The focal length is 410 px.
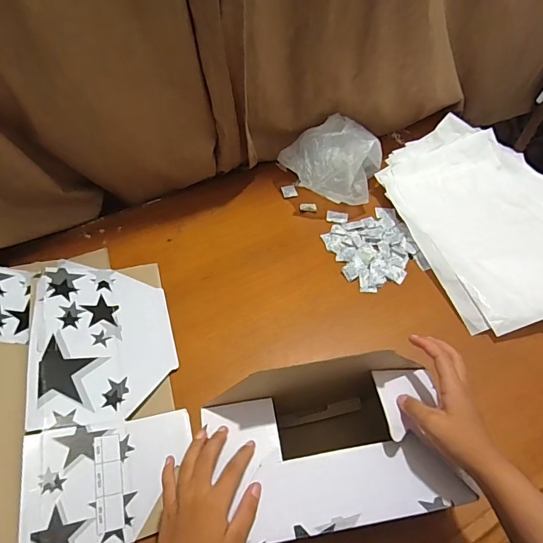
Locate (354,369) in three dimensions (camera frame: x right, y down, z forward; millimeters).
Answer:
(97, 114, 482)

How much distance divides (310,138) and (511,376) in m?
0.537

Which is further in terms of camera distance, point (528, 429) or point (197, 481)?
point (528, 429)

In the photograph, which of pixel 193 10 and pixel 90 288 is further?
pixel 90 288

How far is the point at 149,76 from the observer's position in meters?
0.631

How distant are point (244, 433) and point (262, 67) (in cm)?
58.4

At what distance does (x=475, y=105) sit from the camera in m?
1.017

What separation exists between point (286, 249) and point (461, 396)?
42.3 cm

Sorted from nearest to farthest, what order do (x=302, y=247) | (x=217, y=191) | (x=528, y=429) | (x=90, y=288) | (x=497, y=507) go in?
(x=497, y=507) → (x=528, y=429) → (x=90, y=288) → (x=302, y=247) → (x=217, y=191)

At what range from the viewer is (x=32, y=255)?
75.1 centimetres

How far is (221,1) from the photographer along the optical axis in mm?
561

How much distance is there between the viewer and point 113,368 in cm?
60.6

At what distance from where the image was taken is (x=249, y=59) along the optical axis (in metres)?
0.655

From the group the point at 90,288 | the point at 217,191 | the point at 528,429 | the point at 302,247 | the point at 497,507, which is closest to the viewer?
the point at 497,507

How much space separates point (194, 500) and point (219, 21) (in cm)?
60.4

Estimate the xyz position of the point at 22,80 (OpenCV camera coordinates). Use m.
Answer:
(-0.334, -0.256, 0.554)

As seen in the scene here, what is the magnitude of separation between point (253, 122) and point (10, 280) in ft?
1.627

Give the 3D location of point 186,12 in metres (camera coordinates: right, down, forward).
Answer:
(-0.120, -0.365, 0.582)

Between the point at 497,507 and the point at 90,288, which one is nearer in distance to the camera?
the point at 497,507

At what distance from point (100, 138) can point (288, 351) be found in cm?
46.2

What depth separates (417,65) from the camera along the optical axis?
784mm

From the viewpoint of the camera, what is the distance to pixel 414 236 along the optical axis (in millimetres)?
746

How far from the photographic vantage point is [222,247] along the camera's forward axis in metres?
0.769
